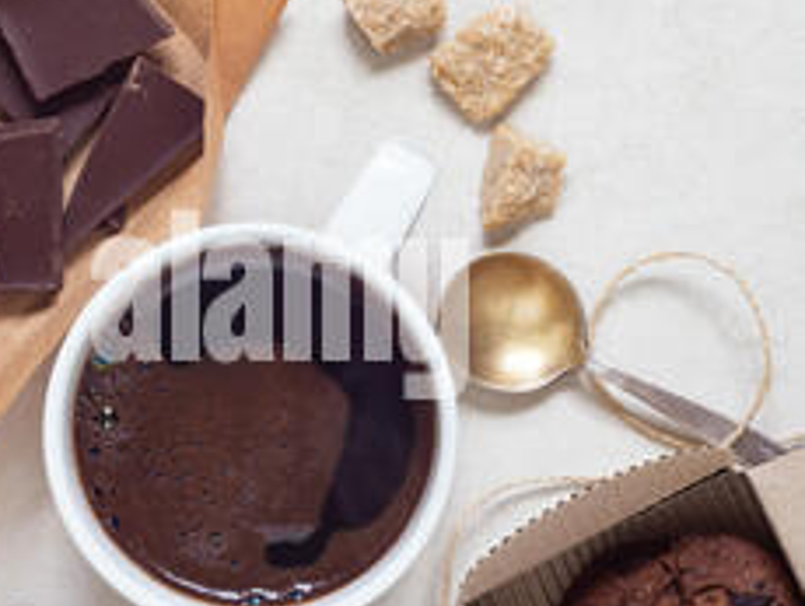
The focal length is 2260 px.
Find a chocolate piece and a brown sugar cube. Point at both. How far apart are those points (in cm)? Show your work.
Chocolate piece: pixel (134, 148), depth ≈ 50.0 cm
Brown sugar cube: pixel (491, 64), depth ≈ 51.5 cm
Gap in the image plane ≈ 8.3 cm
Depth gap = 51.5 - 50.0 = 1.5 cm
Distance = sqrt(gap in the image plane^2 + depth gap^2) = sqrt(8.3^2 + 1.5^2) = 8.4 cm
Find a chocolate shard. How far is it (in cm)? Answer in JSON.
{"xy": [8, 78], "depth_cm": 50.7}
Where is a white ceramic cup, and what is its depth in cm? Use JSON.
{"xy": [330, 246], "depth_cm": 47.2}
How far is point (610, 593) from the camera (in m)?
0.491
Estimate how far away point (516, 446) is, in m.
0.520
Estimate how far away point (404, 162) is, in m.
0.516
